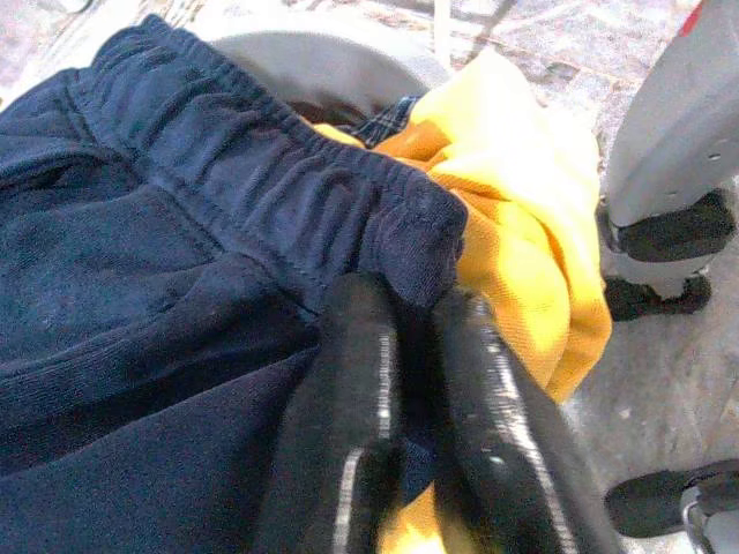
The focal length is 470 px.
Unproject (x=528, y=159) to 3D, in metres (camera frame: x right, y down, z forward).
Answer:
(0.049, -0.036, 0.147)

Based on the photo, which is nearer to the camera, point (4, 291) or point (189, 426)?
point (189, 426)

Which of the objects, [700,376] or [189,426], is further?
[700,376]

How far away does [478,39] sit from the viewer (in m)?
0.945

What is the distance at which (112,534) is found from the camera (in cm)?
7.8

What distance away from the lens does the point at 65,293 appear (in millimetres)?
112

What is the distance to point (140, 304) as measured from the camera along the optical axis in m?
0.107

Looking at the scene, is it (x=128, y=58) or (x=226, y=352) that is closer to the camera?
(x=226, y=352)

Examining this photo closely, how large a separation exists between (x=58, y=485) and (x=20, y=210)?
89 millimetres

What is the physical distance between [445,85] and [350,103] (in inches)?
5.27

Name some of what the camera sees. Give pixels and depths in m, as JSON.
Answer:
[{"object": "navy shorts", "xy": [208, 289], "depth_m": 0.107}]

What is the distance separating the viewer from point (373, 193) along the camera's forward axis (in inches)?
4.22

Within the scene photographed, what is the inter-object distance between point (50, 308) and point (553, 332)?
0.126 m

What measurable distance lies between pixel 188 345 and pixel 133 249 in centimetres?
3.4

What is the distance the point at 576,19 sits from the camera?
90.4 centimetres

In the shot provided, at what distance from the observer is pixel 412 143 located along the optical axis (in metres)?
0.190

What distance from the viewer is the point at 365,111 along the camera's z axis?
312 millimetres

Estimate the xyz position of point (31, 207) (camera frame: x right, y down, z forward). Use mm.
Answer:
(-98, -19, 134)
